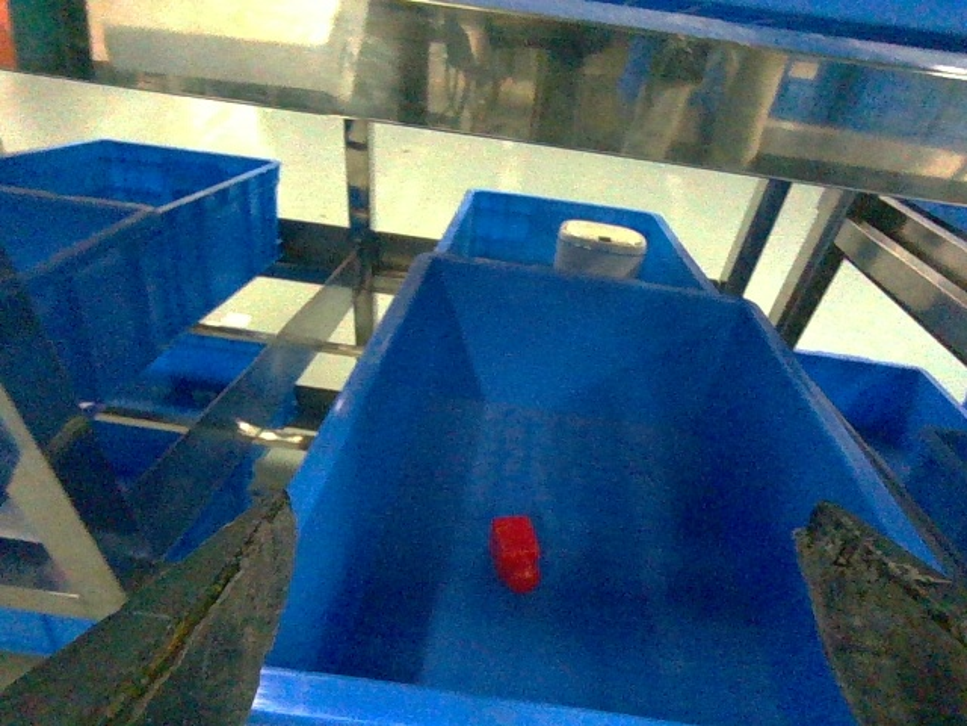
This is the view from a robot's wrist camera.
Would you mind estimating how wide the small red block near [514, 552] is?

The real-world width of the small red block near [514, 552] is close to 3.9 centimetres.

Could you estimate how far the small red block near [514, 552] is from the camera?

The distance from the camera to the small red block near [514, 552] is 47.8 centimetres.

